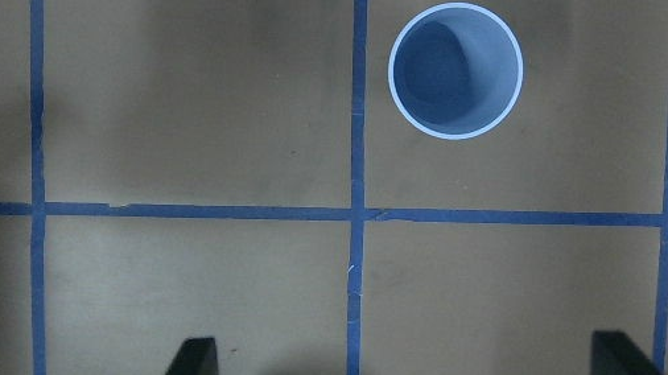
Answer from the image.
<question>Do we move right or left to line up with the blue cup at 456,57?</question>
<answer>right</answer>
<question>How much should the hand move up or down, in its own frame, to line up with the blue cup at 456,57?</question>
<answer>up by 82 mm</answer>
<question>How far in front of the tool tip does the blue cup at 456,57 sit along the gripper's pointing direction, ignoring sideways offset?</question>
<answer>301 mm</answer>
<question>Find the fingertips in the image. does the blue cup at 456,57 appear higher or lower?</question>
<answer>higher</answer>
